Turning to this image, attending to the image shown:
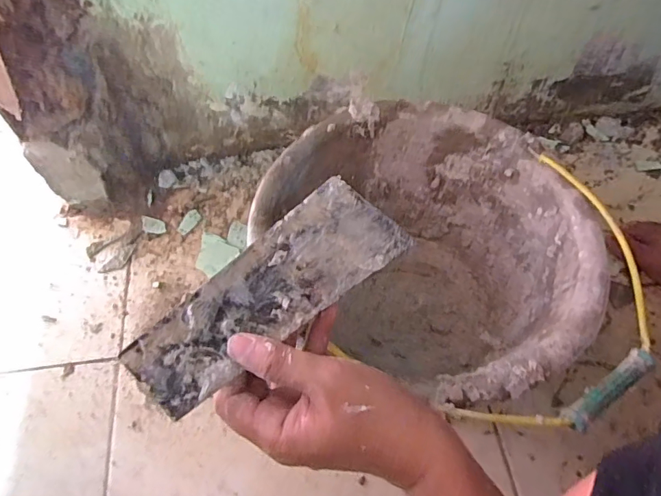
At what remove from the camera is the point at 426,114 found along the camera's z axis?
45.3cm

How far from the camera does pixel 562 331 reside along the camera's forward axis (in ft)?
1.103

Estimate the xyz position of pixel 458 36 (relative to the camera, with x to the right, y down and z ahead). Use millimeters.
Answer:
(157, -260, 572)

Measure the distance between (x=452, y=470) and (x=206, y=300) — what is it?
0.570ft

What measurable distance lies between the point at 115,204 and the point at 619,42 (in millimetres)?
710

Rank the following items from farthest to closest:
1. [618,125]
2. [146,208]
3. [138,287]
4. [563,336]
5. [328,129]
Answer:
1. [618,125]
2. [146,208]
3. [138,287]
4. [328,129]
5. [563,336]

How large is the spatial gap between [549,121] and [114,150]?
2.033 feet

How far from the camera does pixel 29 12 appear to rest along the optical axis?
0.445 m

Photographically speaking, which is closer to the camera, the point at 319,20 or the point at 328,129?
the point at 328,129

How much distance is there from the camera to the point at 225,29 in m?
0.520

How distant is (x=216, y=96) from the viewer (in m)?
0.598

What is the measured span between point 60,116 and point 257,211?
31.2 centimetres

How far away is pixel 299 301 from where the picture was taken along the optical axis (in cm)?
30.9

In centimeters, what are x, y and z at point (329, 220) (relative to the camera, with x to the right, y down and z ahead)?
(-0.1, -2.1, 35.7)

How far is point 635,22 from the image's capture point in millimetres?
589

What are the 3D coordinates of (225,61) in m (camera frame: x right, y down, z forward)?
(-0.124, -0.222, 0.552)

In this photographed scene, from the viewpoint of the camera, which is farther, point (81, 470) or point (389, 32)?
point (389, 32)

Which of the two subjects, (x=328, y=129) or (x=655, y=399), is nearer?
(x=328, y=129)

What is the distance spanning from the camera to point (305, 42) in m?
0.543

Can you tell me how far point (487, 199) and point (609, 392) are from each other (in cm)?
23.3

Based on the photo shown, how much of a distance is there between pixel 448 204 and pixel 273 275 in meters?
0.280

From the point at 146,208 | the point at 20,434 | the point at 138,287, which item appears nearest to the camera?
the point at 20,434

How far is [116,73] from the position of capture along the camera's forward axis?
20.60 inches
